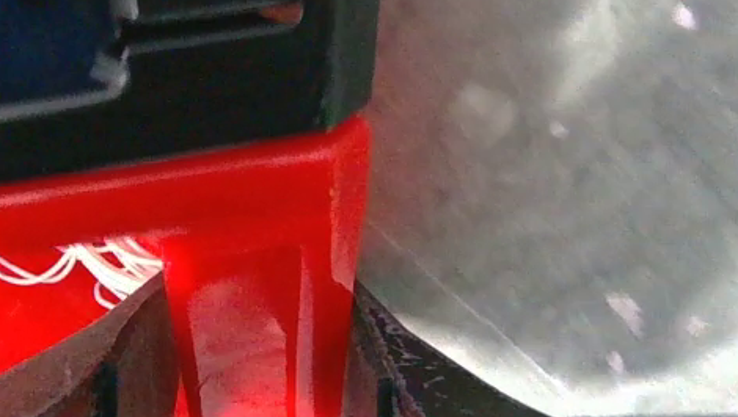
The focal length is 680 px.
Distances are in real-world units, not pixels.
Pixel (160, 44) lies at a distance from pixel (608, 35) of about 2.2 inches.
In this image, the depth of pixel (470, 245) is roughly 5.0 inches.
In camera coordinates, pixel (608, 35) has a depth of 3.6 inches.
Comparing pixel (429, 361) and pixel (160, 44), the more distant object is pixel (429, 361).
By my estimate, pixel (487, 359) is 5.6 inches from the camera.
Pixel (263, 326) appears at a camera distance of 4.5 inches.
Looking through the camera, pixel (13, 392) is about 3.0 inches away.
